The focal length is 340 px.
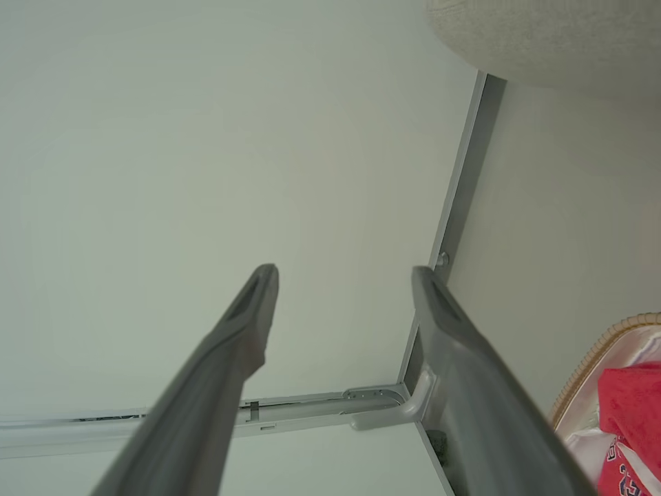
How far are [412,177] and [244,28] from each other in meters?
0.39

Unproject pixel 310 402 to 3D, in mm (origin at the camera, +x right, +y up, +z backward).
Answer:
(-54, -417, -910)

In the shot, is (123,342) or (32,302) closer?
(32,302)

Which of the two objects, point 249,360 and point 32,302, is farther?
point 32,302

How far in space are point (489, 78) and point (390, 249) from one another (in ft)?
1.27

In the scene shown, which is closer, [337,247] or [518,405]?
[518,405]

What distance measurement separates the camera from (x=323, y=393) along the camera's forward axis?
92.5cm

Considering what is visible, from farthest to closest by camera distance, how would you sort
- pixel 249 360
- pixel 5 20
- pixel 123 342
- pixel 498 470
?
pixel 123 342, pixel 5 20, pixel 249 360, pixel 498 470

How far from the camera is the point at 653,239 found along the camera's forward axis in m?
0.40

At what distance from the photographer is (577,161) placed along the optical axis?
49.7 centimetres

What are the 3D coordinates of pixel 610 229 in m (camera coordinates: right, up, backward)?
(0.381, 0.025, -0.448)

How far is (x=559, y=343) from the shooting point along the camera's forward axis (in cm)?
52.7

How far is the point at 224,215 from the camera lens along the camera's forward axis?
2.133 ft

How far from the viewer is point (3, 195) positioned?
0.56 metres

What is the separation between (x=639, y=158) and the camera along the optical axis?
0.41 m

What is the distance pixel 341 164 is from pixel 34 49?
509 millimetres

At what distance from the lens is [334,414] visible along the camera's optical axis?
33.75 inches

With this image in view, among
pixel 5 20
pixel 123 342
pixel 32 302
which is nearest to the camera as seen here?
pixel 5 20

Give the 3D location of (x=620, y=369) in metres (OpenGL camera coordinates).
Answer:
(0.272, -0.114, -0.306)

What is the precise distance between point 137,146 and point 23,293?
1.246 ft

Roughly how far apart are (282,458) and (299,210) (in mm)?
525

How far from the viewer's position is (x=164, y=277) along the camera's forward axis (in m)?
0.69

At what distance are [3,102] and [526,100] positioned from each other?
86.8cm
